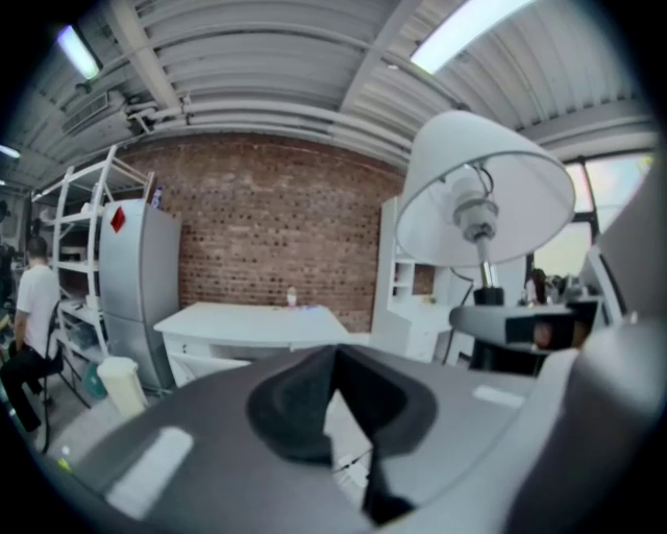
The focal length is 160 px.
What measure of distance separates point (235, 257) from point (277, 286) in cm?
49.6

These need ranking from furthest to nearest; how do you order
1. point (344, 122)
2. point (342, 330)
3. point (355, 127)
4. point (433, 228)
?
point (355, 127), point (344, 122), point (342, 330), point (433, 228)

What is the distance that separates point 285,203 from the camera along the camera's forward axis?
4.749ft

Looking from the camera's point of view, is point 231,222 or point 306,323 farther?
point 231,222

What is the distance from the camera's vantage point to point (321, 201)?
5.095 ft

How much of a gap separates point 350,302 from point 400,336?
0.633 meters

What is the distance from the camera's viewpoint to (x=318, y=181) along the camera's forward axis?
5.022 ft

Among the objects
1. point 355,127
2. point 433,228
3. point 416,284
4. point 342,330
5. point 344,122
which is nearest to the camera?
point 433,228

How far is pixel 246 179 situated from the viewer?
51.91 inches

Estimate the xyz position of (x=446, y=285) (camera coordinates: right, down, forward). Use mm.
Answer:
(1472, 239, 1802)

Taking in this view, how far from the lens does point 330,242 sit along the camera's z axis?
160.4cm

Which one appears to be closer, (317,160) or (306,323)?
(306,323)

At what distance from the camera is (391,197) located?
1804 mm

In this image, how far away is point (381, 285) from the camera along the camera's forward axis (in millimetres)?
1616

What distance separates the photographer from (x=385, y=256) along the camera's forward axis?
159.4 cm

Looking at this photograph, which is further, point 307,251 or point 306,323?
point 307,251

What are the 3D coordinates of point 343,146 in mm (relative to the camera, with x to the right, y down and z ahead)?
(106, -1403, 1565)

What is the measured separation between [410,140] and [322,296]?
6.431 feet

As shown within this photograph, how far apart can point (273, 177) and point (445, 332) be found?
2647mm

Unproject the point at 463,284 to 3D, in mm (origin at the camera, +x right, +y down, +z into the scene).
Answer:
(1536, 205, 1563)

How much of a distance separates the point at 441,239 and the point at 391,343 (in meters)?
1.455

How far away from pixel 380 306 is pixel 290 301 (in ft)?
3.066

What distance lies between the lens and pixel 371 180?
171.1cm
